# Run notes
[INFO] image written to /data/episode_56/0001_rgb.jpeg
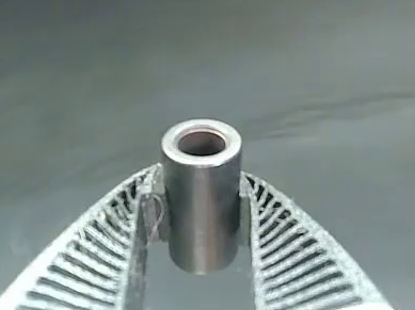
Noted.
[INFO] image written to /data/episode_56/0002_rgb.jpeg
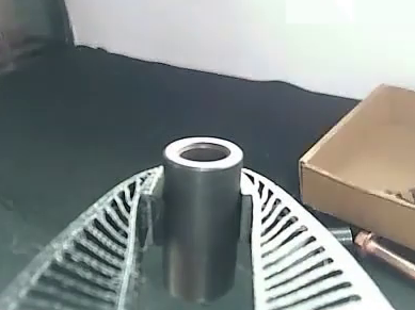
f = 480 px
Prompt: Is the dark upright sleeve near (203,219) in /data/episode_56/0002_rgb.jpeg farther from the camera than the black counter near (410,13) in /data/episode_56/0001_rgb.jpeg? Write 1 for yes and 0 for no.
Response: 0

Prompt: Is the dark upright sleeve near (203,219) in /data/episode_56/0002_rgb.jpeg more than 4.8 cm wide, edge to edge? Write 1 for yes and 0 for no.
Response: 0

